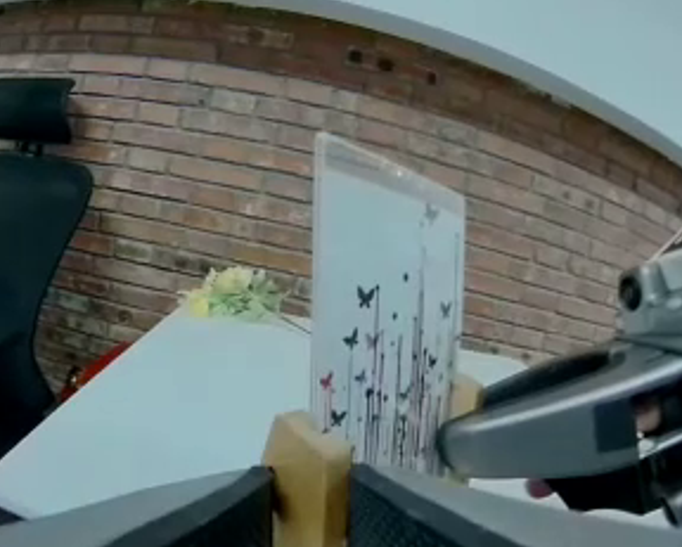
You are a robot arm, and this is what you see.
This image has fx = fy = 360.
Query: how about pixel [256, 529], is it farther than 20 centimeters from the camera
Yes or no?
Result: no
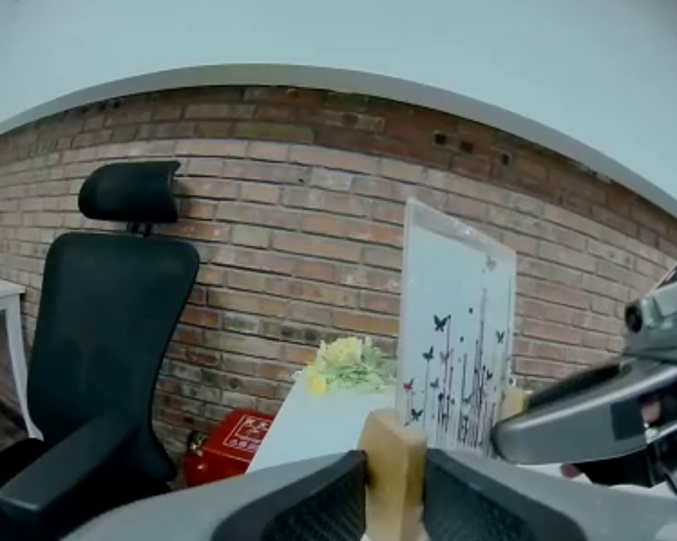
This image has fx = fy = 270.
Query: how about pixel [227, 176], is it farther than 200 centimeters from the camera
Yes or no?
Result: no
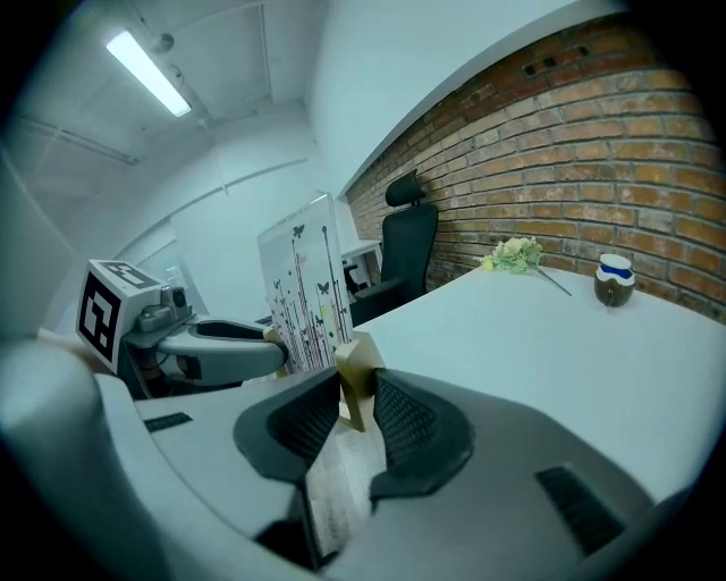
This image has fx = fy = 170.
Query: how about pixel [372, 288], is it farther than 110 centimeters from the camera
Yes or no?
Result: no
